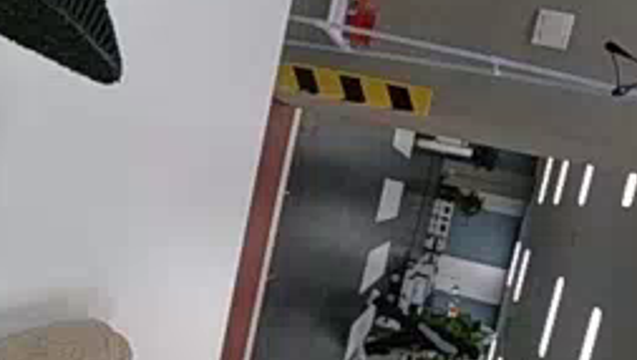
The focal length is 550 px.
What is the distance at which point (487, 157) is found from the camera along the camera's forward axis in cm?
1325.7

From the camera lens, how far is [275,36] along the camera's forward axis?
1.729 ft

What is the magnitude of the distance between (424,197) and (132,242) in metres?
11.13

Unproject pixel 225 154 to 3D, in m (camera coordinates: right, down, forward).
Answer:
(-0.080, -0.021, 0.481)

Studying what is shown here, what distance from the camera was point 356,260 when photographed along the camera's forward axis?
19.460 feet

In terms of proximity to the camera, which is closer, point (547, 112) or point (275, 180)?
point (547, 112)

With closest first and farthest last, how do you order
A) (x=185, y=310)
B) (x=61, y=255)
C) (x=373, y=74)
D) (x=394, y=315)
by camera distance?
1. (x=61, y=255)
2. (x=185, y=310)
3. (x=373, y=74)
4. (x=394, y=315)

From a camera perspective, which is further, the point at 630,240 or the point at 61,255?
the point at 630,240

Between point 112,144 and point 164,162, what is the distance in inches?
2.41

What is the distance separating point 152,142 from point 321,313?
15.331 ft

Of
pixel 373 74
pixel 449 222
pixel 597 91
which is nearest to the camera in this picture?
pixel 597 91

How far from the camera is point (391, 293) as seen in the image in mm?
9398

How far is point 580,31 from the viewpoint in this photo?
1886mm

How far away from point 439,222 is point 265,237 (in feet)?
36.77

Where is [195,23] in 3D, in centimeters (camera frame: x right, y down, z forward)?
(-8.7, -10.9, 39.8)

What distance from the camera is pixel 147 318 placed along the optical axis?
0.41 meters

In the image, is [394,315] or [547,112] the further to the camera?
[394,315]

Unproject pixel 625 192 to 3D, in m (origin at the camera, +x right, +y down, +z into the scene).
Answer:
(3.358, 0.137, 5.807)

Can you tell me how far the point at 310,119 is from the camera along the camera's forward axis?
3.49 metres

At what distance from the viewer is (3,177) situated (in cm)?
26.6

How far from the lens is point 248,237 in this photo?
2.90m

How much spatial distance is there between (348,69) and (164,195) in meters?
1.75

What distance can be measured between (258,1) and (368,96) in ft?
5.41
